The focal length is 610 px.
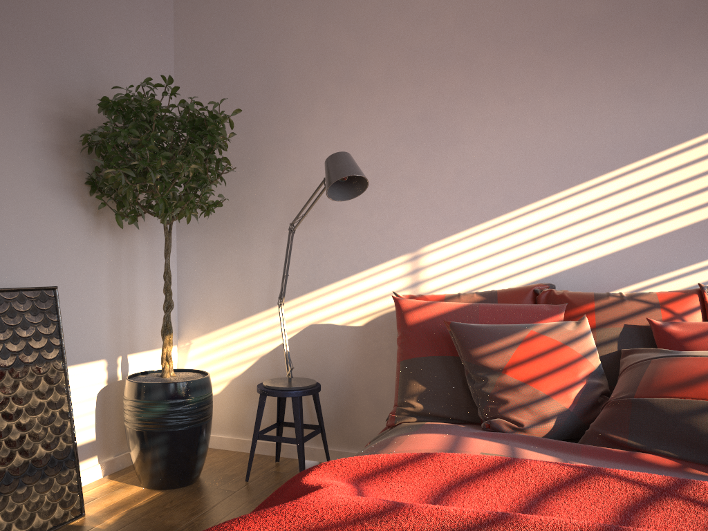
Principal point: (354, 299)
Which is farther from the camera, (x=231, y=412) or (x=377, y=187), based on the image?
(x=231, y=412)

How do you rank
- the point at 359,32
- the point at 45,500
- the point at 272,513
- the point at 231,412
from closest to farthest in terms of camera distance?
the point at 272,513
the point at 45,500
the point at 359,32
the point at 231,412

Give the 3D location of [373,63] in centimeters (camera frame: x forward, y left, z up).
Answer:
(324, -10, 125)

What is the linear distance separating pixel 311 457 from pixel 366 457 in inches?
75.3

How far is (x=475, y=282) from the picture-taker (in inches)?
122

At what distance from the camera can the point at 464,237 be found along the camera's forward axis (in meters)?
3.12

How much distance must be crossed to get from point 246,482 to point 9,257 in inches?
60.6

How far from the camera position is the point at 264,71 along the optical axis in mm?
3471

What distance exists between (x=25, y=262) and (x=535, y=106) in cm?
248

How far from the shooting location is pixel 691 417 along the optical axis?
1.83 metres

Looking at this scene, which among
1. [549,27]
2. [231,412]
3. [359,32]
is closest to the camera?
[549,27]

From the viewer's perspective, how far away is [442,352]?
248cm

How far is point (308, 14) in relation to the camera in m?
3.36

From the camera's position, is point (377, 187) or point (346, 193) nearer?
point (346, 193)

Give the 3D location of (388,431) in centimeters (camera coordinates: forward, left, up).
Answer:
(237, -14, -51)

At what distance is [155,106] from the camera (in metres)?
2.77

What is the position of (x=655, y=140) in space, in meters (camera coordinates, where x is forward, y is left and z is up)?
(2.79, -1.37, 0.72)

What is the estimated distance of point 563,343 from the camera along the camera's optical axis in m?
2.35

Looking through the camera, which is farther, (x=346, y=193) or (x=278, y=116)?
(x=278, y=116)

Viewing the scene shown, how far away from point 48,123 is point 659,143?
2808 mm

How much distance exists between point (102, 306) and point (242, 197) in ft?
3.24

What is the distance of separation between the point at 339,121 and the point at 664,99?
1.58m

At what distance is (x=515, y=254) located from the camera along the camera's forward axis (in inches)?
119
